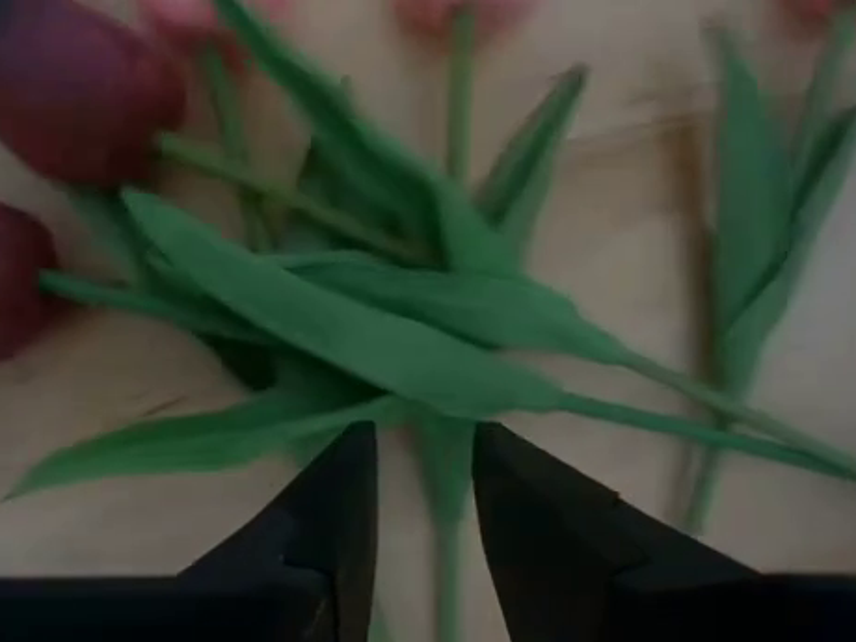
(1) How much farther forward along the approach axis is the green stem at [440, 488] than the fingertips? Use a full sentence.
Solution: For the fingertips to be even with the green stem at [440, 488], the arm must advance 3.2 centimeters.
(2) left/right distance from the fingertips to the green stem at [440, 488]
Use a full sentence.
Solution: To be in line with the green stem at [440, 488], the fingertips should slide 0.6 centimeters to the right.
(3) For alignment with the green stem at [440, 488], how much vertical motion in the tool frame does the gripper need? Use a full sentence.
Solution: According to the wrist camera, the green stem at [440, 488] sits relative to the claw's center line at 3.1 centimeters down.
